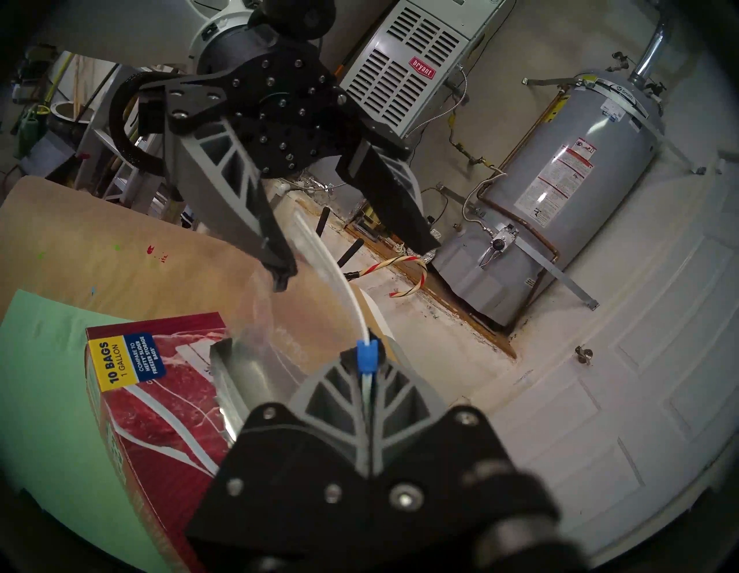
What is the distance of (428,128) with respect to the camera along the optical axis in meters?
1.711

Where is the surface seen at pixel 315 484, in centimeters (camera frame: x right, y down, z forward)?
(-1.1, 4.3, 5.4)

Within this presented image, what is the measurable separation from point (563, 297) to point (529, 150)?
78.8 centimetres

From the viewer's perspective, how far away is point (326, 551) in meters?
0.040

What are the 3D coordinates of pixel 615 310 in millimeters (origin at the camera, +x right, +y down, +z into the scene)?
(1092, 129, 1072)

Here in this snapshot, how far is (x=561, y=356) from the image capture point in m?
1.205

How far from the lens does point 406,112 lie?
1124 millimetres

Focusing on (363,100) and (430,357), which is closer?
(363,100)

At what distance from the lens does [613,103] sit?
1.057 metres

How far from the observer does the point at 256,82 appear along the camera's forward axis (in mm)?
132

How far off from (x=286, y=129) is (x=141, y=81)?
3.40 inches

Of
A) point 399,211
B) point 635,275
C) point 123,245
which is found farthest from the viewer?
point 635,275

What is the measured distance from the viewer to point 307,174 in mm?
1447

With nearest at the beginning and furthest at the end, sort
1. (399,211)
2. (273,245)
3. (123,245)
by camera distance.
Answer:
1. (273,245)
2. (399,211)
3. (123,245)

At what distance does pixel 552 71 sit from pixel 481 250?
1.361m

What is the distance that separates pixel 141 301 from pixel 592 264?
5.835 feet

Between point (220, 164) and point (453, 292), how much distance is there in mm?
1519

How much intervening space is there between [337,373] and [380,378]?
1.5cm

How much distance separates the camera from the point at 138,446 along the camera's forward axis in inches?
5.27

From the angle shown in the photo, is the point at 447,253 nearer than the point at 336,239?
No

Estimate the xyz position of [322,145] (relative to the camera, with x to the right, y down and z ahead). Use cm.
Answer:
(-2.9, -8.9, 17.9)

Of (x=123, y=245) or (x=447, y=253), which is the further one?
(x=447, y=253)

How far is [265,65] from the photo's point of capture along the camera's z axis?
0.419ft
